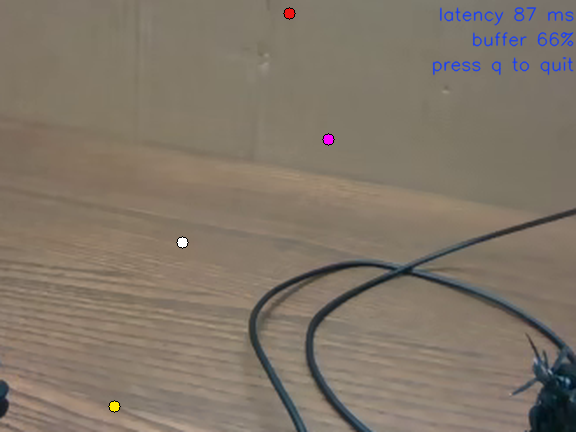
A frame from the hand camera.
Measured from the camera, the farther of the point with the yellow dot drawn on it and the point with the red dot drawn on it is the point with the red dot drawn on it.
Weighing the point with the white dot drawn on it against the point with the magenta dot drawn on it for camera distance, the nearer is the point with the white dot drawn on it.
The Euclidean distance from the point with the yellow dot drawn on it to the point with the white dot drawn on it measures 18.4 cm.
